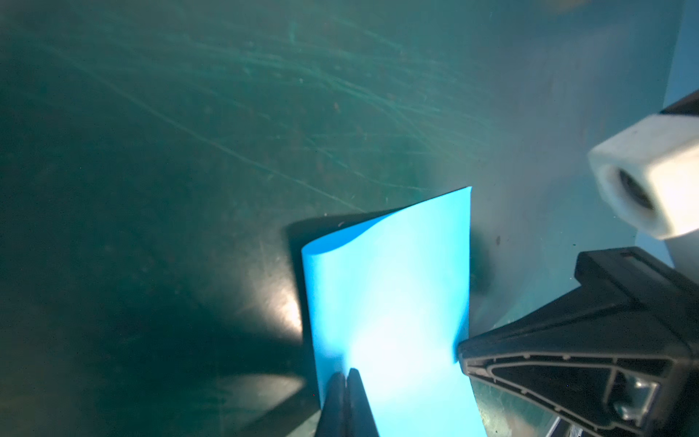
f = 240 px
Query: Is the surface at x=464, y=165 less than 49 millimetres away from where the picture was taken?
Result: No.
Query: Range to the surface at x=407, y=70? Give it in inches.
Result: 4 inches.
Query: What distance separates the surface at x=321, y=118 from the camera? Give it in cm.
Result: 8 centimetres.
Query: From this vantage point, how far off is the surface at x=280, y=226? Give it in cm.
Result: 7 centimetres.
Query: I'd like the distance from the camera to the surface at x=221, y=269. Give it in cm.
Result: 7 centimetres.
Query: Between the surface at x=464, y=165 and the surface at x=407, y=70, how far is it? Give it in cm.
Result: 5 centimetres.
